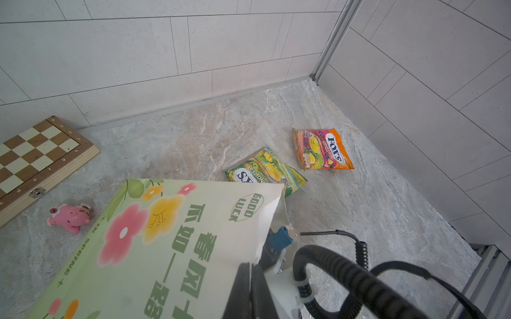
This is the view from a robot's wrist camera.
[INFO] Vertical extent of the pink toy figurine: 0.035 m
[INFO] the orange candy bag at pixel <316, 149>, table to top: 0.038 m
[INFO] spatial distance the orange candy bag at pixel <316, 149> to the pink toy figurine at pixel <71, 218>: 0.534 m
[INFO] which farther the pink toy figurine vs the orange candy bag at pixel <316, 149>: the orange candy bag
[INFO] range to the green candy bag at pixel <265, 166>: 0.433 m
